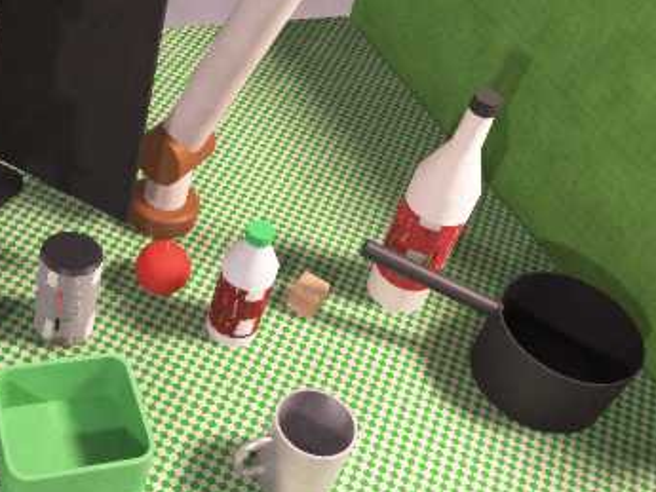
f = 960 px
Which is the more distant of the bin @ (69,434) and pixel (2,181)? Pixel (2,181)
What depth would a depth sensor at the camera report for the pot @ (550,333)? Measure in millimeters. 1257mm
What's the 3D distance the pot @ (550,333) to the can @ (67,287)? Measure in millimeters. 621mm
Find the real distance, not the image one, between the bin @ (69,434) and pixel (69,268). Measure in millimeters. 170mm
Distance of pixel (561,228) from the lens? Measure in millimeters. 1367mm
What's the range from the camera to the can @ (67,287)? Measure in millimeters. 962mm
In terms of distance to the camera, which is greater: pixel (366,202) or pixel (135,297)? Pixel (366,202)
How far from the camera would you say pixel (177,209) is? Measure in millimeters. 1189mm
